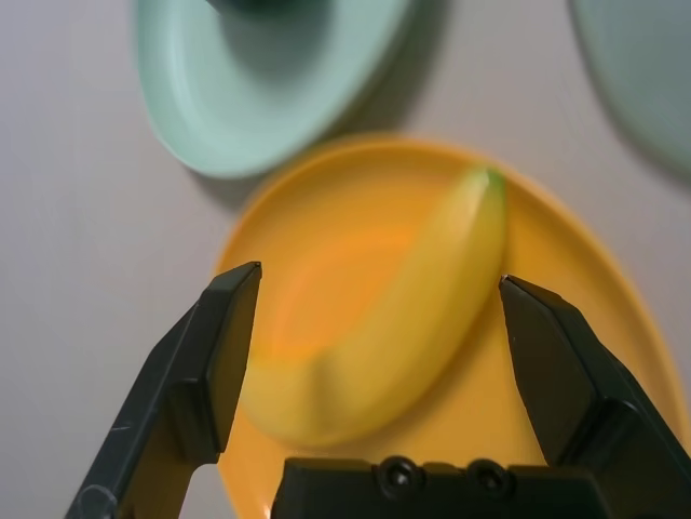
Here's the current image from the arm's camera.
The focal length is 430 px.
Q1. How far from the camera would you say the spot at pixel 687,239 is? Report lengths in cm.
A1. about 10.6cm

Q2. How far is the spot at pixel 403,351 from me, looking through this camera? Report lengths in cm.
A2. about 13.6cm

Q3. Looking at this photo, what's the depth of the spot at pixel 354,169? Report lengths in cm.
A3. about 15.6cm

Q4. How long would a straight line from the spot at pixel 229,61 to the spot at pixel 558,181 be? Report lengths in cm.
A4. about 15.6cm

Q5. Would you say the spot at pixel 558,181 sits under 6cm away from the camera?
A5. no

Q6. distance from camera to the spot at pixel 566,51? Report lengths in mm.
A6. about 120mm

